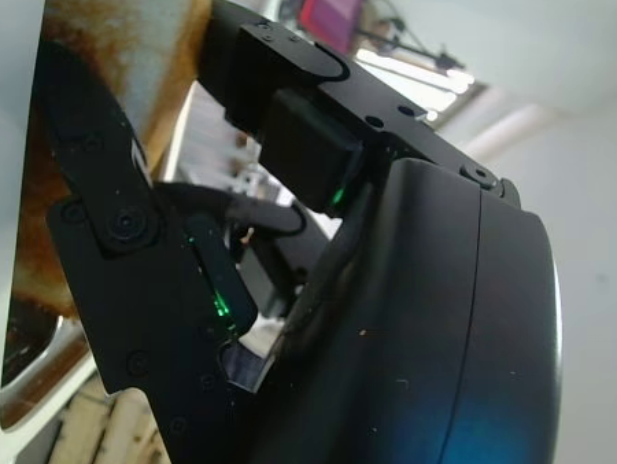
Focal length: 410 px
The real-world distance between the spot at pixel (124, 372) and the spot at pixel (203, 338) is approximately 1.5 centimeters.
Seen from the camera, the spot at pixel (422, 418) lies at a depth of 5.3 centimeters.
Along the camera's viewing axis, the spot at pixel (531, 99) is 422.3 centimeters out.
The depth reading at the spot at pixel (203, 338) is 7.1 centimeters.
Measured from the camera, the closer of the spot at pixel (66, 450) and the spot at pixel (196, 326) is the spot at pixel (196, 326).
